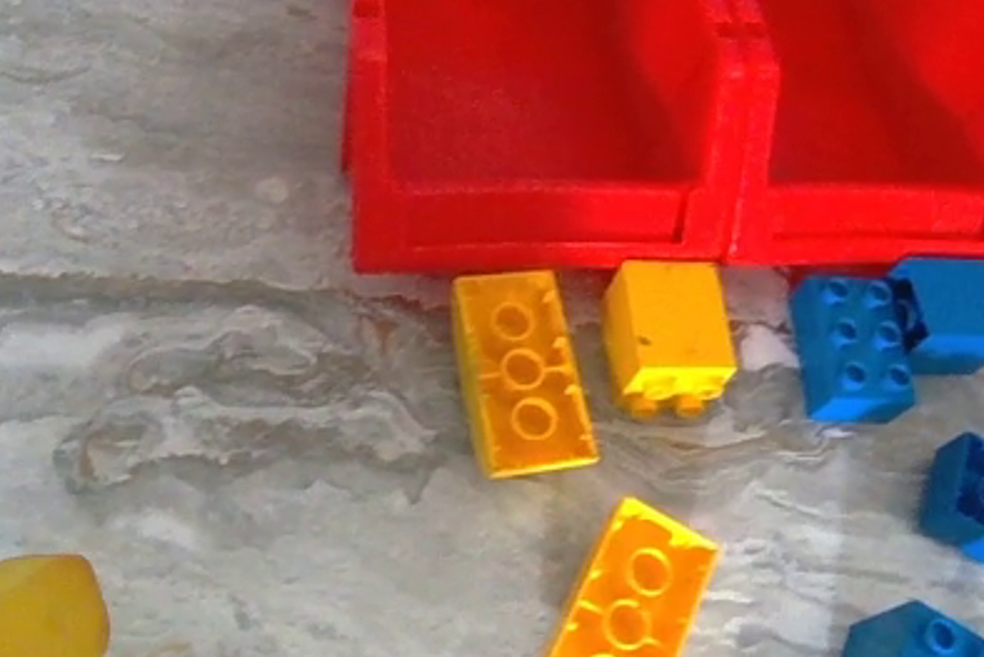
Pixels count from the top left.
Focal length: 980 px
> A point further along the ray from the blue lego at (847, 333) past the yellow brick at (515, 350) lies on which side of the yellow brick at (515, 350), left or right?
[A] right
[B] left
[B] left
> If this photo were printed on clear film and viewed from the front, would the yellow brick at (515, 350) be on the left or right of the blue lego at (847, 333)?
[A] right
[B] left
[B] left
